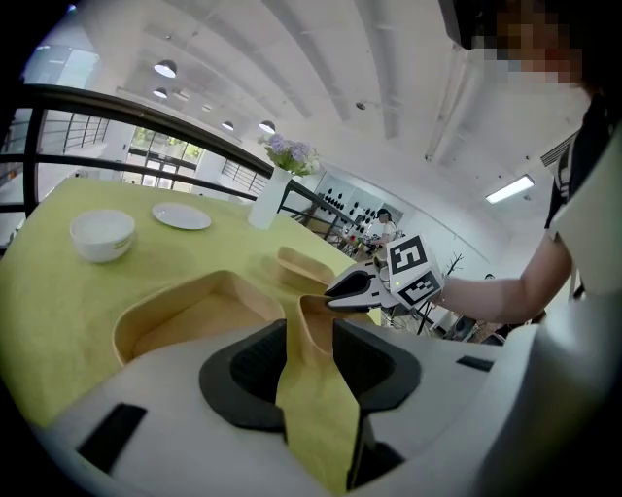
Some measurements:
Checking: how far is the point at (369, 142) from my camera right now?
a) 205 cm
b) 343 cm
b)
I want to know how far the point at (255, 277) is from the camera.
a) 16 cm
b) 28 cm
b)
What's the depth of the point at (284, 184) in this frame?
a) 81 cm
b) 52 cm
b)
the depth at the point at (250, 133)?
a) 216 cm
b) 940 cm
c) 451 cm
c)
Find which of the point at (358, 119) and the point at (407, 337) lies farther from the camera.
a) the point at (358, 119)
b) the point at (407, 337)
a)
